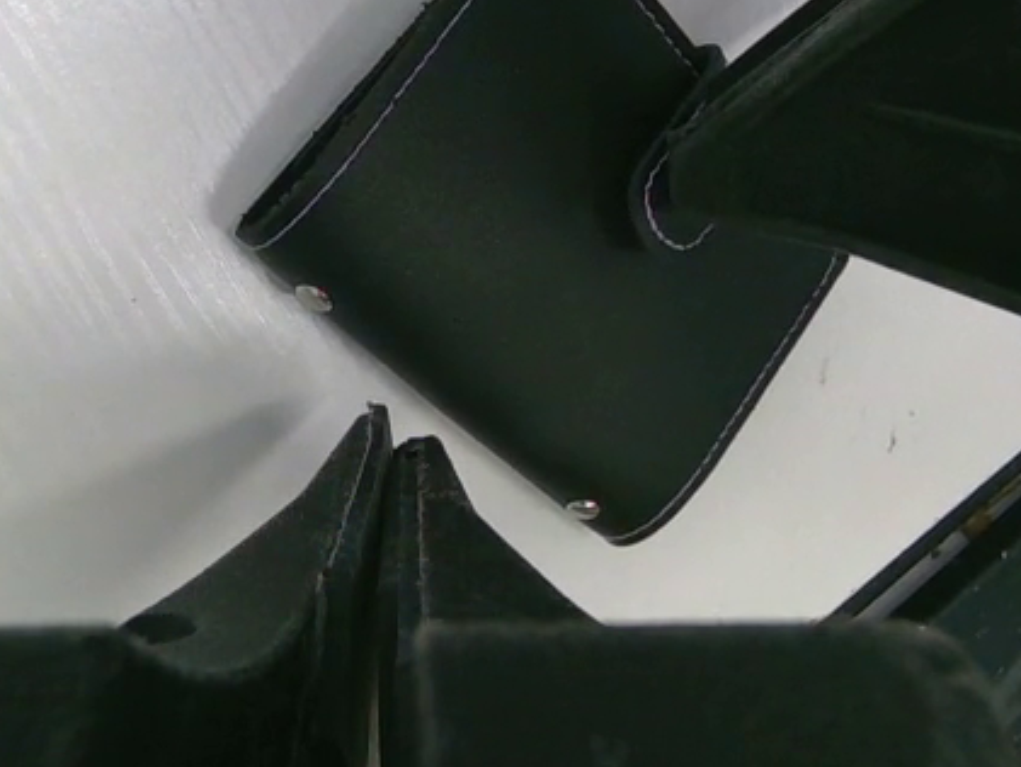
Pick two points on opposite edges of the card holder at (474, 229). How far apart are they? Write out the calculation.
Real span ~ 8.1 cm
Edges: (430, 399), (719, 58)
Apparent span = sqrt((719 - 430)**2 + (399 - 58)**2) = 447 px
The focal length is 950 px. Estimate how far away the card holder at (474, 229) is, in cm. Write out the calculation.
Distance from the camera = focal length * real span / apparent span = 950 * 8.1 / 447 = 17.2 cm
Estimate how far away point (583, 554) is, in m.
0.207
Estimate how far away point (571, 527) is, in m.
0.204
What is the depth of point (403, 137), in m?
0.151
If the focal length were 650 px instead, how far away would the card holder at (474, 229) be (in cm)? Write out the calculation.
Distance from the camera = focal length * real span / apparent span = 650 * 8.1 / 447 = 11.8 cm
